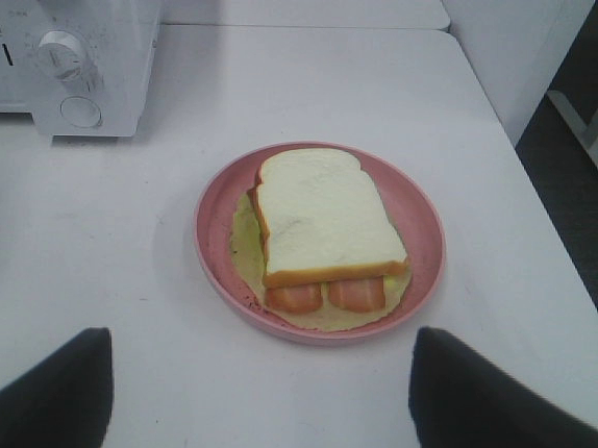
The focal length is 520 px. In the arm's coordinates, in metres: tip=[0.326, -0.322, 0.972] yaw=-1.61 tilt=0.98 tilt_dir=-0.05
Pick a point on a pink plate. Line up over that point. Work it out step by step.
Pink plate: at (217, 235)
Spot straight below the gripper: below the picture
Gap right in the picture ~ -0.026 m
Gap up in the picture ~ 0.204 m
Picture right, in the arm's axes = (cos(yaw), sin(yaw)) = (cos(-1.61), sin(-1.61)) = (-0.039, -0.999)
Picture up, in the arm's axes = (-sin(yaw), cos(yaw)) = (0.999, -0.039)
Move = gap right * picture right + gap up * picture up = -0.026 * (-0.039, -0.999) + 0.204 * (0.999, -0.039) = (0.205, 0.018) m
New position = tip + move = (0.326, -0.322) + (0.205, 0.018) = (0.531, -0.304) m
Distance to move = sqrt(0.205**2 + 0.018**2) = 0.206 m
Lined up before the move (within 0.02 m)? 0.206 >= 0.02, so no
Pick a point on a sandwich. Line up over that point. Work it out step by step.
Sandwich: at (327, 224)
Spot straight below the gripper: below the picture
Gap right in the picture ~ 0.060 m
Gap up in the picture ~ 0.187 m
Picture right, in the arm's axes = (cos(yaw), sin(yaw)) = (cos(-1.61), sin(-1.61)) = (-0.039, -0.999)
Picture up, in the arm's axes = (-sin(yaw), cos(yaw)) = (0.999, -0.039)
Move = gap right * picture right + gap up * picture up = 0.060 * (-0.039, -0.999) + 0.187 * (0.999, -0.039) = (0.184, -0.067) m
New position = tip + move = (0.326, -0.322) + (0.184, -0.067) = (0.510, -0.389) m
Distance to move = sqrt(0.184**2 + (-0.067)**2) = 0.196 m
Lined up before the move (within 0.02 m)? 0.196 >= 0.02, so no
